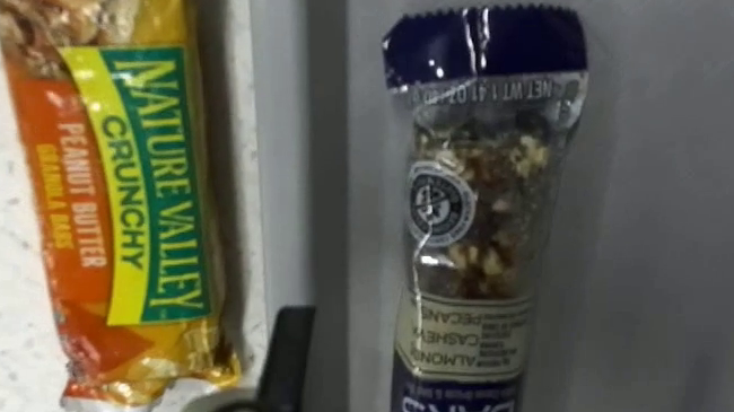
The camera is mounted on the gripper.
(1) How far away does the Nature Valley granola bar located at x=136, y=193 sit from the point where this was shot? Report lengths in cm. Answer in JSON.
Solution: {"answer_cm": 18.5}
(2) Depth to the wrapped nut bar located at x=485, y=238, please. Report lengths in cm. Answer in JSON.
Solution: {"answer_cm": 19.2}
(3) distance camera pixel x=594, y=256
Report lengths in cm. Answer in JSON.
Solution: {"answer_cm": 21.5}
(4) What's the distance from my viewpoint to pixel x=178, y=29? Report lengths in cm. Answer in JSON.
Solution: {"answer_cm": 17.4}
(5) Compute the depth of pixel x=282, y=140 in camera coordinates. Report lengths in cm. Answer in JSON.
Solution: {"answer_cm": 18.8}
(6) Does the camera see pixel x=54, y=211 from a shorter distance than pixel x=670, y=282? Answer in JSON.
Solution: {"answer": true}
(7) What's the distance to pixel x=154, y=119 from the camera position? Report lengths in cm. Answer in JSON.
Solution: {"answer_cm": 17.9}
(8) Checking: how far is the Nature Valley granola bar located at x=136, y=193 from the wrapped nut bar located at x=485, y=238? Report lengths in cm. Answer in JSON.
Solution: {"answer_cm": 8.0}
